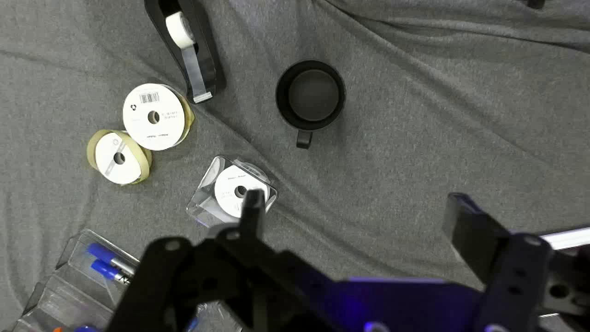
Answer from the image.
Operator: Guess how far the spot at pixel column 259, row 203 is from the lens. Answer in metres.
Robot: approx. 0.142 m
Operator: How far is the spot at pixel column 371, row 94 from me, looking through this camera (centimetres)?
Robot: approx. 47.2 cm
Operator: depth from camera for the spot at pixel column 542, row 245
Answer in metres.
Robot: approx. 0.114 m
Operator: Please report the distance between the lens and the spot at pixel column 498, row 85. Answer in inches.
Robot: approx. 17.4 in
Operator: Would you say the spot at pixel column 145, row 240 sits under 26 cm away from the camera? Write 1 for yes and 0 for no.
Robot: 0
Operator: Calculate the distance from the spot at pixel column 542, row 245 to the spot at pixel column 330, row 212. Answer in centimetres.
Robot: approx. 40.6 cm
